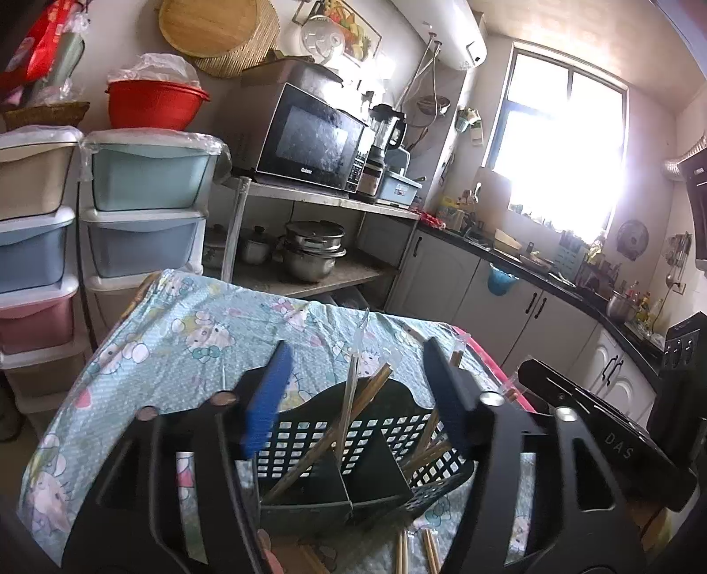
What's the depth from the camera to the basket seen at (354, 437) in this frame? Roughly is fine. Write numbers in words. Two hundred twelve millimetres.
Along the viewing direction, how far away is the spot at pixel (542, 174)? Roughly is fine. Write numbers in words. One thousand six hundred four millimetres.
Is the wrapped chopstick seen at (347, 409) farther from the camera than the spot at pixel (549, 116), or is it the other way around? The spot at pixel (549, 116).
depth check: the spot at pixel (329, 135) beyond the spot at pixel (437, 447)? Yes.
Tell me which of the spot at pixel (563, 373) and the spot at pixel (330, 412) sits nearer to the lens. The spot at pixel (330, 412).
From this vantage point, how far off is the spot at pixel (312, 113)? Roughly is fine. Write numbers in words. Six hundred sixty-nine millimetres.
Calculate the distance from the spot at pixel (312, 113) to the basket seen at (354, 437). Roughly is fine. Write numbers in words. Seven hundred seventy-nine millimetres.
